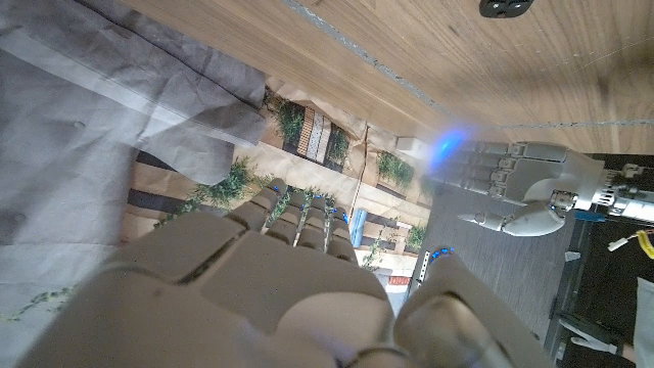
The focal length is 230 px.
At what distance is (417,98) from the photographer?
0.488m

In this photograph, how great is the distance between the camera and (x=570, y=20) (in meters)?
0.229

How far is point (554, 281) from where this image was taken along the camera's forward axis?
1.445 m

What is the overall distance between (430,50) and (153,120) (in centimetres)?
50.8

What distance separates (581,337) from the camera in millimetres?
1247

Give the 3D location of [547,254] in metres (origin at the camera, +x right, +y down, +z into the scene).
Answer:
(1.385, 0.366, 1.464)

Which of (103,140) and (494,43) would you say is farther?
(103,140)

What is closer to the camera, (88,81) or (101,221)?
(88,81)

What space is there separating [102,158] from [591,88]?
30.98 inches

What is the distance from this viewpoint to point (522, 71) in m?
0.321

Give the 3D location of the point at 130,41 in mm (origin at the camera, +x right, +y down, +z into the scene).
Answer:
(-353, -245, 403)

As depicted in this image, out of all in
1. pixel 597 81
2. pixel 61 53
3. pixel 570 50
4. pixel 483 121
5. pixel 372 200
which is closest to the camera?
pixel 570 50

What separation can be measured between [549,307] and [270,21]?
6.730 feet

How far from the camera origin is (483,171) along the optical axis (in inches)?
14.50

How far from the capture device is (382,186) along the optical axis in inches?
31.93

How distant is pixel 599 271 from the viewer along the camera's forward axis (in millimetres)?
1357

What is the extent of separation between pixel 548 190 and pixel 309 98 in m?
0.514

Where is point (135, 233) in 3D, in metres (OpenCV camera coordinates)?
(-0.384, 0.075, 0.449)

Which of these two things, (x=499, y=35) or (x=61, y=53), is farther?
(x=61, y=53)

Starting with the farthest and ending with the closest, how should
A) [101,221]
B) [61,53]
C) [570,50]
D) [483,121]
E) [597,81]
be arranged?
[483,121] → [101,221] → [61,53] → [597,81] → [570,50]

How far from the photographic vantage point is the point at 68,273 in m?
0.415

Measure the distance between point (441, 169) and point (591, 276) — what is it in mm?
1728

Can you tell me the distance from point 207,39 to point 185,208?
1.015ft
